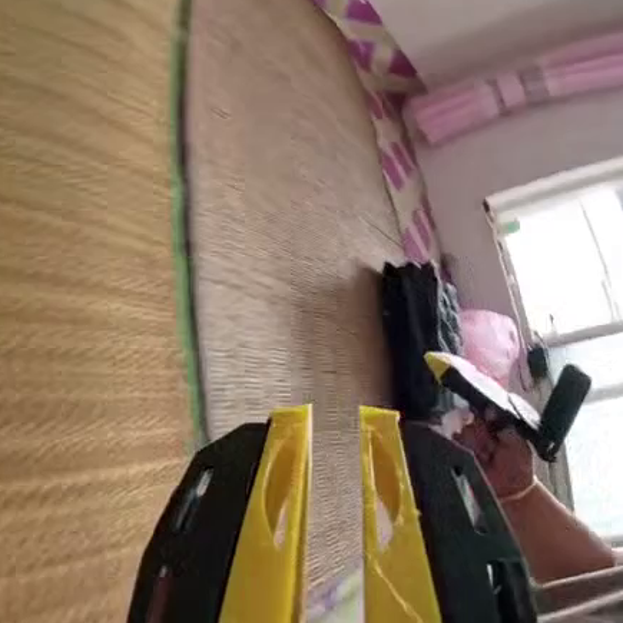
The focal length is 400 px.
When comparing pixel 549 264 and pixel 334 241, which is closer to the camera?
pixel 334 241

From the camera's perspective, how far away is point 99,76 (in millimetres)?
517

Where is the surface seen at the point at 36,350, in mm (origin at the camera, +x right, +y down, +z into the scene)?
(-270, 24, 348)

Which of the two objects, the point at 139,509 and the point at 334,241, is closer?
the point at 139,509

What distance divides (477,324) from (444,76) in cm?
176.9

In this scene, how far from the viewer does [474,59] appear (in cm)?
214.8

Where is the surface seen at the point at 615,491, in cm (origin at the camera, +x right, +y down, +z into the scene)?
(168.5, 90.7, 167.5)

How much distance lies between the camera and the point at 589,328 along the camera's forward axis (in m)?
1.90

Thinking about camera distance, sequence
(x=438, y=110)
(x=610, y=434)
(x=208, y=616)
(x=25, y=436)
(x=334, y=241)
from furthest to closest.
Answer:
(x=438, y=110) → (x=610, y=434) → (x=334, y=241) → (x=25, y=436) → (x=208, y=616)

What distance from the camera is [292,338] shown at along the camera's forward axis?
2.425 ft

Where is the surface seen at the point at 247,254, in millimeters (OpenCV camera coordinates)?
(-111, -101, 704)

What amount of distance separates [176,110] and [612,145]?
2.24 meters

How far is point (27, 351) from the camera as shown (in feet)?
1.11

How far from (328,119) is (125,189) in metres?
0.98

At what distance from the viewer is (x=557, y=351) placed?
1.99 meters

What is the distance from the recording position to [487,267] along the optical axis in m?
2.12

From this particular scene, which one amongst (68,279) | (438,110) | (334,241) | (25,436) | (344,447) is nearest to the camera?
(25,436)

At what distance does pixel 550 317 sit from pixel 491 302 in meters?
0.37

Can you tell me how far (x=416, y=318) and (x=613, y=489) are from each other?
1757 mm

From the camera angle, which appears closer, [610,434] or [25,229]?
[25,229]

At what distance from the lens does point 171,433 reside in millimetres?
450

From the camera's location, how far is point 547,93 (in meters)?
1.92

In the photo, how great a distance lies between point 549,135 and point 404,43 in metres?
0.96
